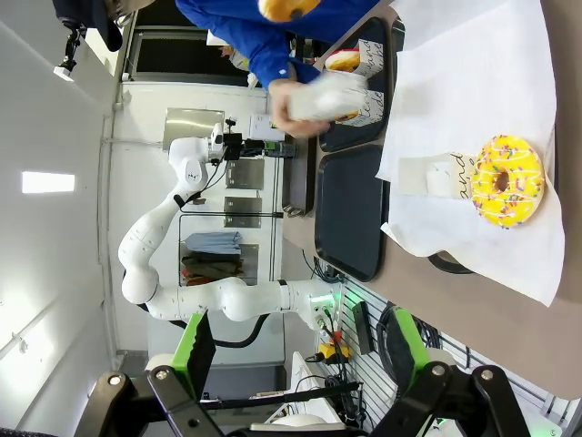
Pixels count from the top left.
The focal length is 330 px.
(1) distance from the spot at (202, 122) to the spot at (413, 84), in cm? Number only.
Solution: 455.3
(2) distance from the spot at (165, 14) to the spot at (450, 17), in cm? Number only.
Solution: 556.5
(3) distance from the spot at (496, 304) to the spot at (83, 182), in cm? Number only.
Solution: 410.9
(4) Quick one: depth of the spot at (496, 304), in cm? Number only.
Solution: 32.1
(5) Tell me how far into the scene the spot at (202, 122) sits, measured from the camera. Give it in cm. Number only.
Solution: 454.7
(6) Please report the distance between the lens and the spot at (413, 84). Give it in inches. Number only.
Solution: 17.4
